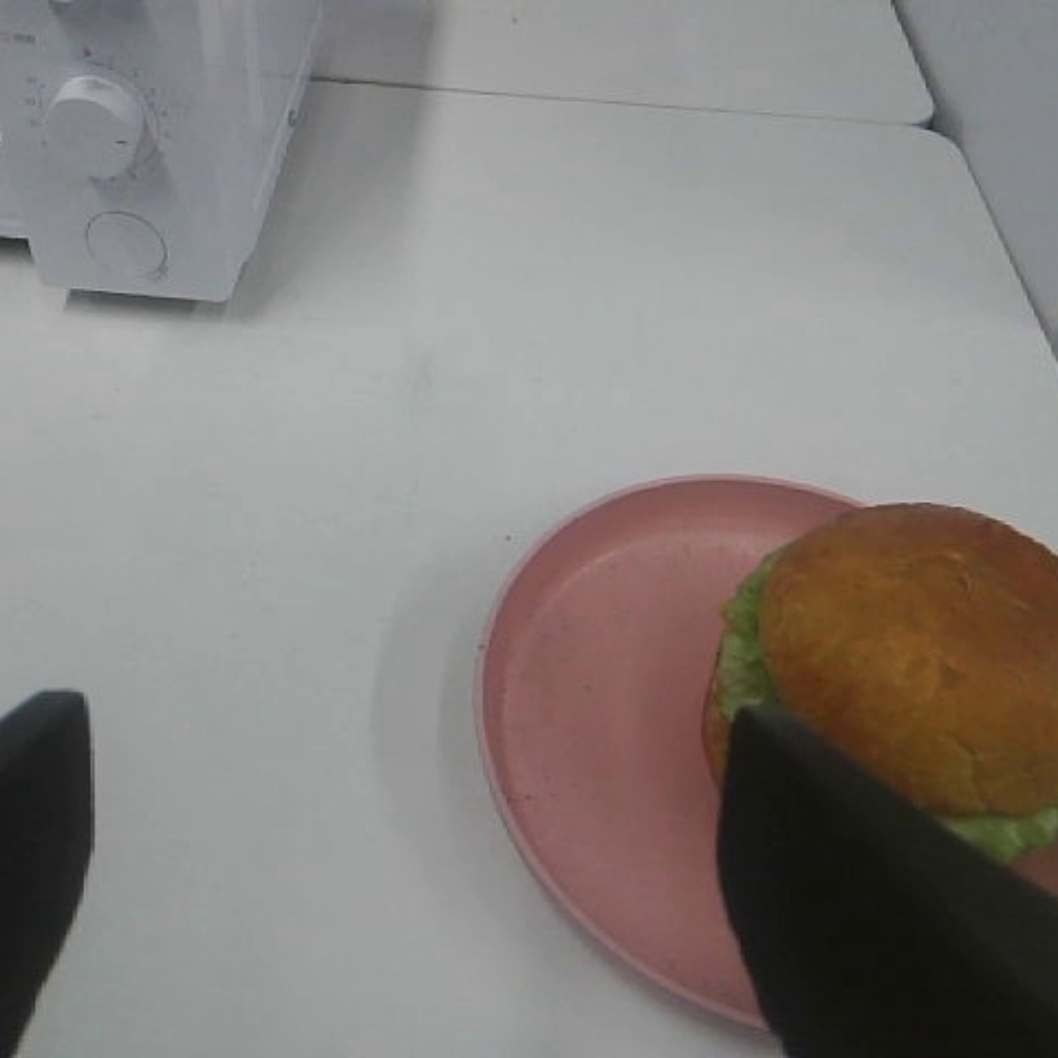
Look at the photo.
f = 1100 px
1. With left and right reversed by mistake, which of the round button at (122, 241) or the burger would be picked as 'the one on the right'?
the round button
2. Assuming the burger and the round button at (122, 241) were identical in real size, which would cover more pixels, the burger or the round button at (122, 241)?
the burger
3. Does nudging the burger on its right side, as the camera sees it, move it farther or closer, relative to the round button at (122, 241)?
closer
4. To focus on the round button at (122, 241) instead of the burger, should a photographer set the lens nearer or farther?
farther
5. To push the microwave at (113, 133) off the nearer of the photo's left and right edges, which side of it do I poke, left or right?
right
